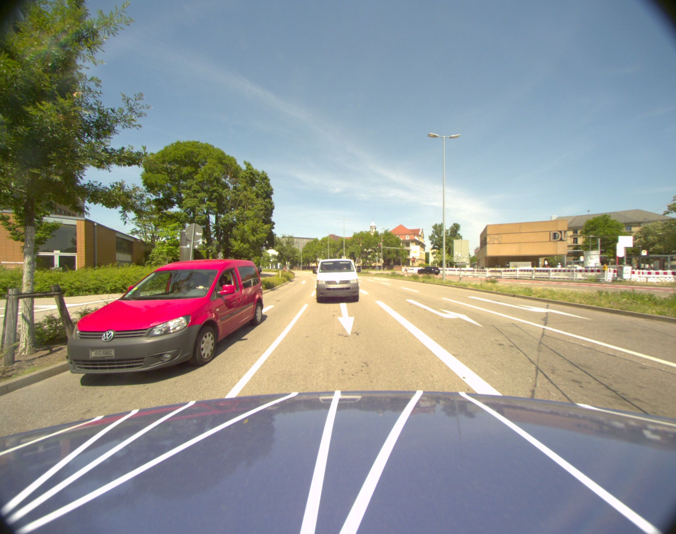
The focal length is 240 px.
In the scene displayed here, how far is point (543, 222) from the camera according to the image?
33.3 meters

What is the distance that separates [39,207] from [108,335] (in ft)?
8.31

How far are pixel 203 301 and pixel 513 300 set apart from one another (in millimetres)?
11798

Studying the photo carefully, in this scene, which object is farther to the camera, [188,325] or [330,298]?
[330,298]

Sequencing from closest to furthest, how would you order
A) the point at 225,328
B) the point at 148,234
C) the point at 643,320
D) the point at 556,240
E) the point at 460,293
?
the point at 225,328 < the point at 643,320 < the point at 460,293 < the point at 556,240 < the point at 148,234

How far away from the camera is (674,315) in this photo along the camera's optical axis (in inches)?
242

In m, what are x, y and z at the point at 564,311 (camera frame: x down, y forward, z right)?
(1.48, 8.02, 7.55)

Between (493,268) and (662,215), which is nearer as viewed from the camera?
(493,268)

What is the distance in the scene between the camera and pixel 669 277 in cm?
1720

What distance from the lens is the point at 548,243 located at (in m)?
33.0

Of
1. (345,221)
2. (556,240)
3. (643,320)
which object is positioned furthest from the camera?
(345,221)

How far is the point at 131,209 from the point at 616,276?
91.5 ft

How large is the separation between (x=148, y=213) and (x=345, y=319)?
20.1 feet

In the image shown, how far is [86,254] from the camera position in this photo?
18.2m

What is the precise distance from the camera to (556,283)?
20115mm

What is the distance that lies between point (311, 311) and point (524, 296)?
9.41 meters

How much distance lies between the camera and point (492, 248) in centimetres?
3597

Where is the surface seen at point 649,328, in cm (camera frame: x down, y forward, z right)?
(147, 580, 751)

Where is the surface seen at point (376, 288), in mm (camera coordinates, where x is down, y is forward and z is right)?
(1632, 18570, 2966)

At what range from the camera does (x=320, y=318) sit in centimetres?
785

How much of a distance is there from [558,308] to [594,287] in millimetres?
13522

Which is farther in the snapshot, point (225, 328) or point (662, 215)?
point (662, 215)

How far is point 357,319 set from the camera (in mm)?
7767
